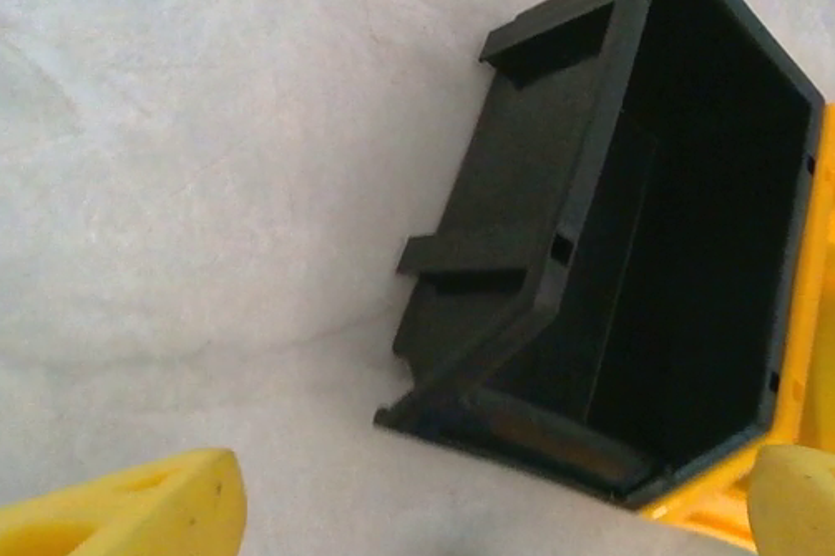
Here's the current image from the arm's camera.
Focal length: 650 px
Does the black bin at <634, 218> lie closer than 10cm to the tips of the claw? (yes/no)
No.

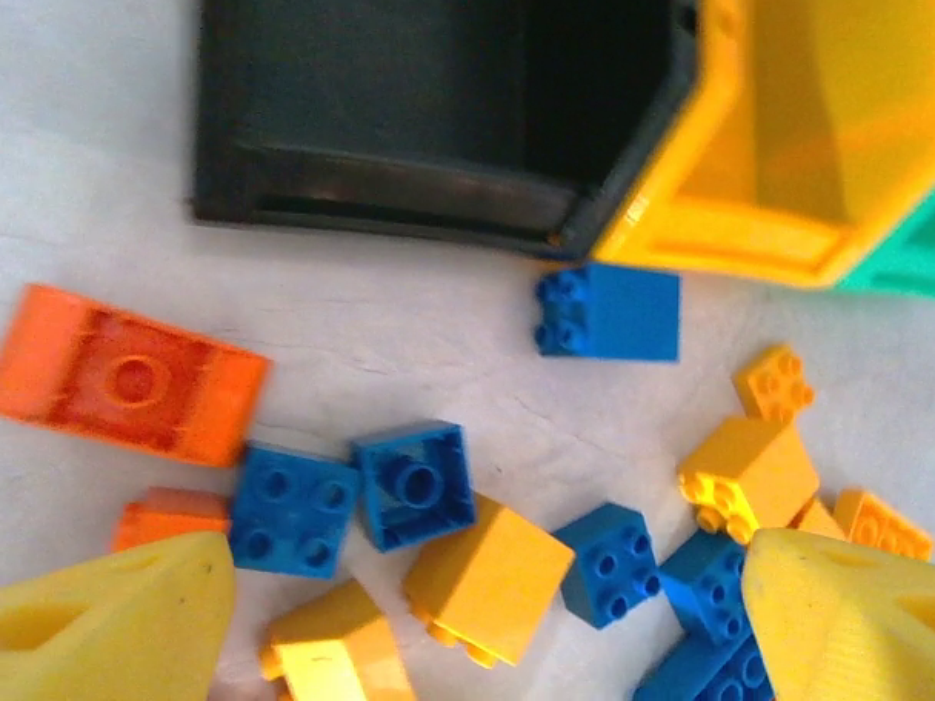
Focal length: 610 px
Does the blue lego at <700, 578> lie closer than 12cm to the tips of the claw? (yes/no)
No.

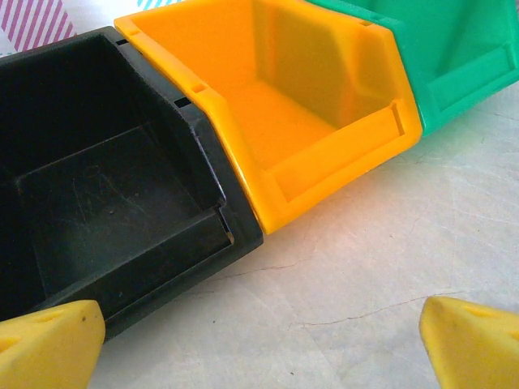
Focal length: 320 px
Does the green bin at <455, 57> lie closer than 43cm to the tips of the claw? (yes/no)
Yes.

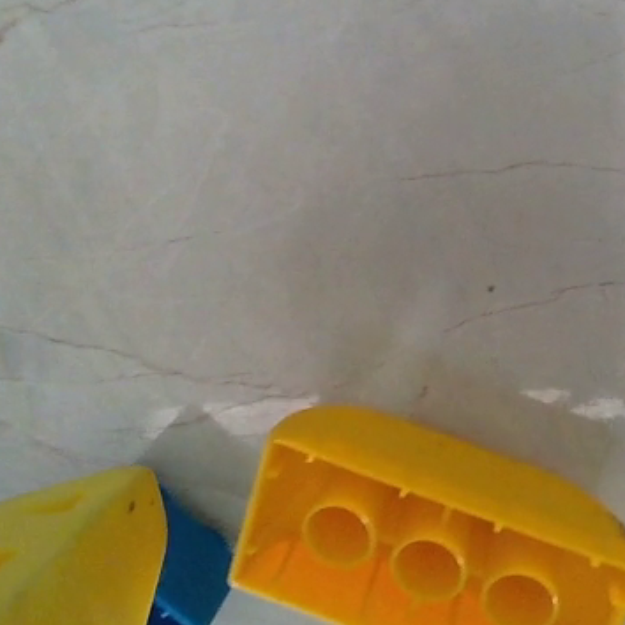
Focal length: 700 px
Does the upside-down long yellow lego at <433, 539> lie closer than 4cm to the tips of the claw? (yes/no)
Yes.

